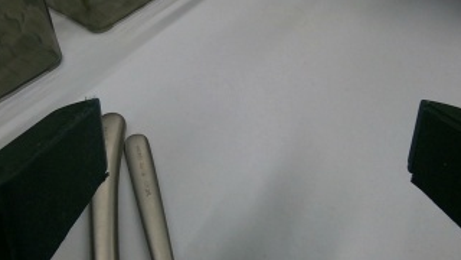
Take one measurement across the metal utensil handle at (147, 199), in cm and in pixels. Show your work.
True size ≈ 1.1 cm
Edges: (137, 202), (160, 197)
Size in pixels = √((160 − 137)² + (202 − 197)²) = 24 px
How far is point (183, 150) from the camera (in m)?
0.178
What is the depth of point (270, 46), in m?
0.250
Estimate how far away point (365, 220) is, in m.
0.163
